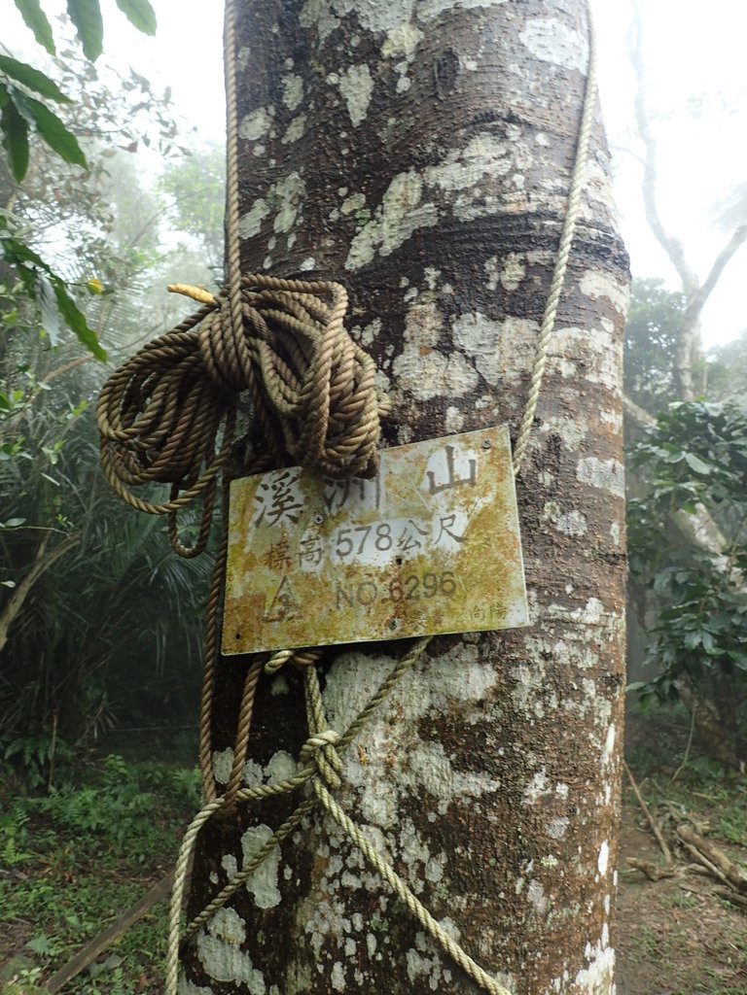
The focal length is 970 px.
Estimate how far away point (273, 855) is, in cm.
82.1
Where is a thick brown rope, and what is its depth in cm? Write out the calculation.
Location: (231, 365)
Opposite edges: (102, 439), (366, 354)
Span in the image = √((366 - 102)² + (439 - 354)²) = 277 px
True span ≈ 24.8 cm
Distance from the camera = focal length × true span / span in the image = 970 × 24.8 / 277 = 86.8 cm
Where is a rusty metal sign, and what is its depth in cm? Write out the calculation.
Location: (377, 548)
Opposite edges: (229, 584), (515, 519)
Span in the image = √((515 - 229)² + (584 - 519)²) = 293 px
True span ≈ 24.9 cm
Distance from the camera = focal length × true span / span in the image = 970 × 24.9 / 293 = 82.4 cm
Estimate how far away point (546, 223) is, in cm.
88.5
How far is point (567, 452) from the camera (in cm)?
85.5
